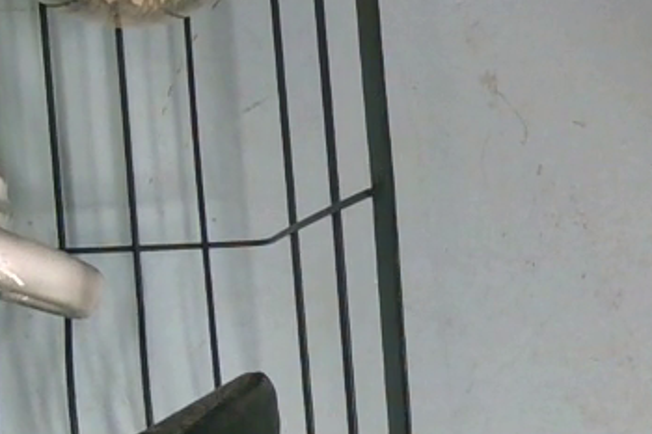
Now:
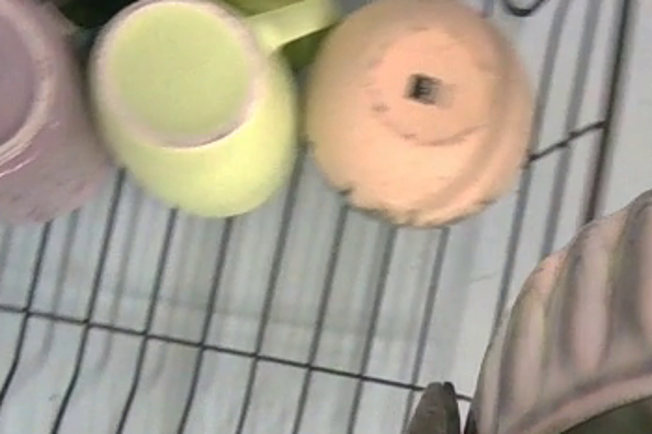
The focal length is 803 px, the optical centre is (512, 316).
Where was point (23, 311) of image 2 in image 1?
out of view
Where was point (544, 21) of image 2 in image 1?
out of view
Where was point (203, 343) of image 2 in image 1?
out of view
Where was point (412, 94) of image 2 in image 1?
out of view
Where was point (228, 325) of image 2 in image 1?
out of view
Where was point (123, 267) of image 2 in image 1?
out of view
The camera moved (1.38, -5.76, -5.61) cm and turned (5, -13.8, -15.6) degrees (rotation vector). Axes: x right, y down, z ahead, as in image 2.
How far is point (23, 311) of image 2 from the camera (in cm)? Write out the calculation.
Same point in image 1: out of view, so can't triangulate
Depth by eye ≈ 38.6 cm
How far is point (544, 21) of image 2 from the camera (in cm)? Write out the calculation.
Same point in image 1: out of view, so can't triangulate
Depth by eye ≈ 45.3 cm
